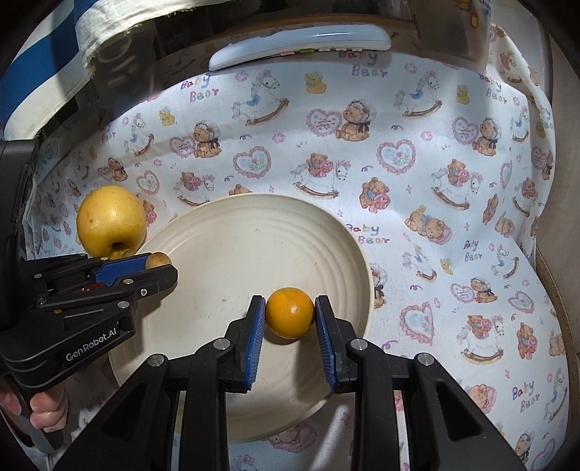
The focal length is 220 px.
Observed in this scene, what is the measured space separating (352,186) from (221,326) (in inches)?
6.40

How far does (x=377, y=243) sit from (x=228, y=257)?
4.87 inches

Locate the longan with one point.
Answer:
[158,259]

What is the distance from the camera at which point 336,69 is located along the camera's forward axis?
0.407ft

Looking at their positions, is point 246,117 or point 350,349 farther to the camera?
point 246,117

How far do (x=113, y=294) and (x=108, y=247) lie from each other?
11.9cm

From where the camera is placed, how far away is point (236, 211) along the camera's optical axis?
203 mm

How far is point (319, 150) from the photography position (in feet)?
0.590

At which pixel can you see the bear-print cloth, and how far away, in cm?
[435, 180], 16.4 cm

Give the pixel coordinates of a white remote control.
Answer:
[300, 45]

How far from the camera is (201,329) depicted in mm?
137

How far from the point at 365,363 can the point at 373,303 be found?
0.052 m

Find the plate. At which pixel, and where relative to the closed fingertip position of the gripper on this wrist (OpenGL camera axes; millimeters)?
[225,217], offset (-62, 62, -73)

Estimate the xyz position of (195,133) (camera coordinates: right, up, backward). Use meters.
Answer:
(-0.085, 0.100, -0.170)

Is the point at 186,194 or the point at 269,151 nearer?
the point at 269,151

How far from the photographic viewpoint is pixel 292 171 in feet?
0.648

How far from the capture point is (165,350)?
0.417 feet

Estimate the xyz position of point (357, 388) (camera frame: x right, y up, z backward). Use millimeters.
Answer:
(23, -49, -61)

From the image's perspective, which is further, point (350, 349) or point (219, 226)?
point (219, 226)

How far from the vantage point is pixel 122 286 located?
0.336 feet

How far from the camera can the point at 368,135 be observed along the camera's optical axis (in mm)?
164

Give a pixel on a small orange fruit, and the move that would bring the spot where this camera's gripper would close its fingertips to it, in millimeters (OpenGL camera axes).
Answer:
[290, 312], offset (-1, 1, 17)
